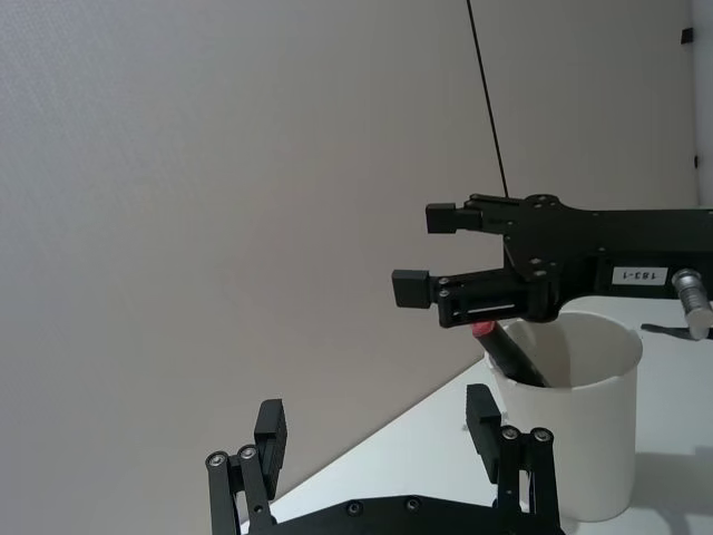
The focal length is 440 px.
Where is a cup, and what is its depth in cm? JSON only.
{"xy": [585, 353], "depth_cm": 28.6}
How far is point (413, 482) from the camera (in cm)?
35.1
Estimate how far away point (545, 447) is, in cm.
14.4
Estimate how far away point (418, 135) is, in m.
0.403
